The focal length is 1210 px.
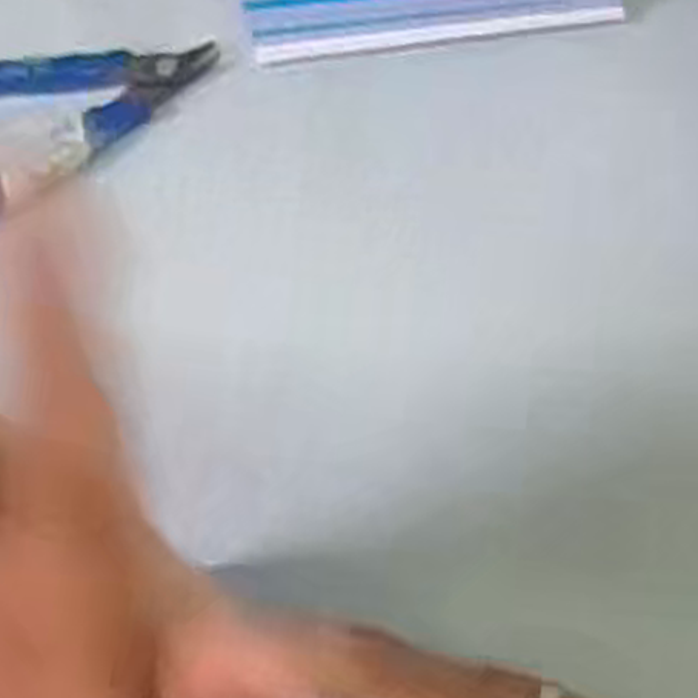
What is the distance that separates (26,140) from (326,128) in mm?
102

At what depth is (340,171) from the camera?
0.420 meters

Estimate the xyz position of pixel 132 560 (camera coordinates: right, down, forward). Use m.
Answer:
(-0.034, 0.034, 0.196)

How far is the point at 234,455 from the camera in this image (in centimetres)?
37.0

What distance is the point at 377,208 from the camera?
0.414 metres

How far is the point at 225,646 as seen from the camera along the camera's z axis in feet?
0.716

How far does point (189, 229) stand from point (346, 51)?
0.089 meters

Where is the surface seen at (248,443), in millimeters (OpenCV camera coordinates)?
(-31, 29, 372)

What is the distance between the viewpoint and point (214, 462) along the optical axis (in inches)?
14.47

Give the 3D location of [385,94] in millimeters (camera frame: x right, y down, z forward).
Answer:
(13, -90, 429)

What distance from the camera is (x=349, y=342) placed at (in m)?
0.390

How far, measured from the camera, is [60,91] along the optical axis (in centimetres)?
42.9

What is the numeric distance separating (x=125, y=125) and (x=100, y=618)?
0.252 meters

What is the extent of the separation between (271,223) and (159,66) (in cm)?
7.3

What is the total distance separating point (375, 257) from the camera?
0.404 meters

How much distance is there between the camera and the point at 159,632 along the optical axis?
203mm

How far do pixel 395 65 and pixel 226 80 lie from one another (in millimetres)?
60

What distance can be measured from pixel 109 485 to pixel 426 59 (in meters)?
0.281
